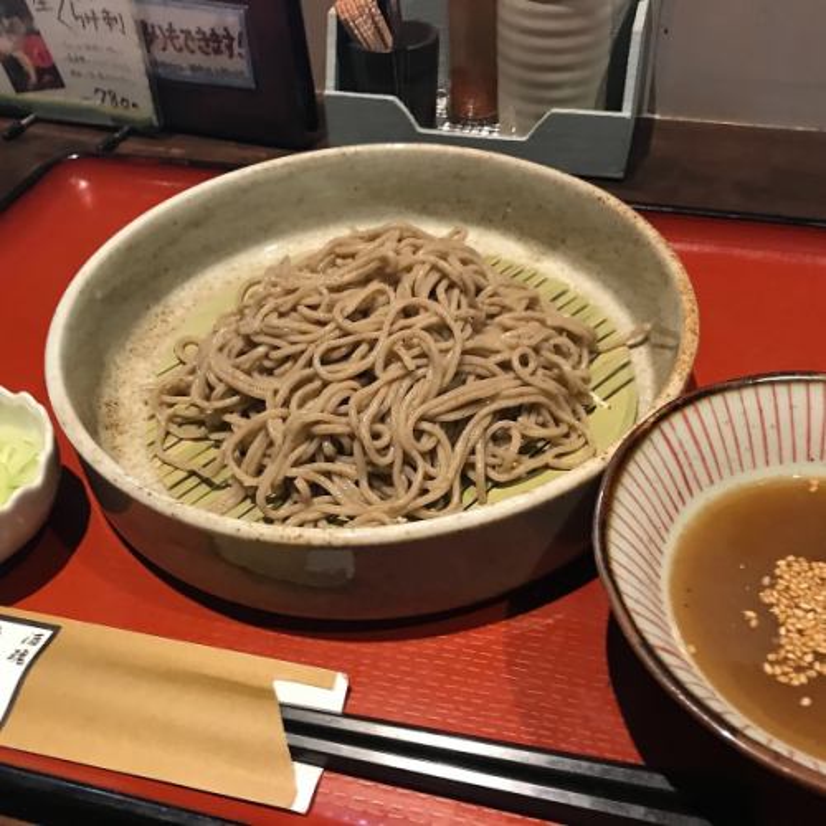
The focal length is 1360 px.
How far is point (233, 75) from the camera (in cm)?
62.0
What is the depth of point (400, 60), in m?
0.581
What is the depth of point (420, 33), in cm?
59.3
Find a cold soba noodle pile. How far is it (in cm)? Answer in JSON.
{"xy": [380, 384], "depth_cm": 46.5}
